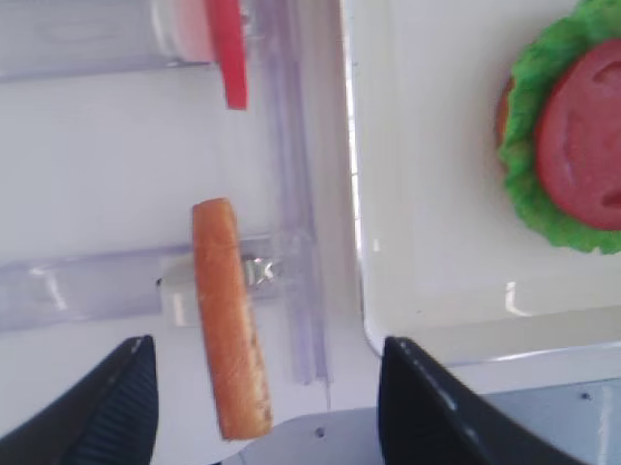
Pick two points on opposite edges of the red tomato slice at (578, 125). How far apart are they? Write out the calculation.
Real span ≈ 7.0 cm
Opposite edges: (578, 60), (578, 220)
Span in pixels = 220 − 60 = 160 px
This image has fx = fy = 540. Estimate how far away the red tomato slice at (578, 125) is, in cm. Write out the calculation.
Distance from the camera = focal length × real span ÷ span in pixels = 540 × 7.0 ÷ 160 = 23.6 cm
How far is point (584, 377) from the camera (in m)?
0.307
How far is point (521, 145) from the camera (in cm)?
24.4
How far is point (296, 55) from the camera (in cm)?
24.6
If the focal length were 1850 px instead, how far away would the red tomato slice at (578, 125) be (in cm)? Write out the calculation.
Distance from the camera = focal length × real span ÷ span in pixels = 1850 × 7.0 ÷ 160 = 80.9 cm
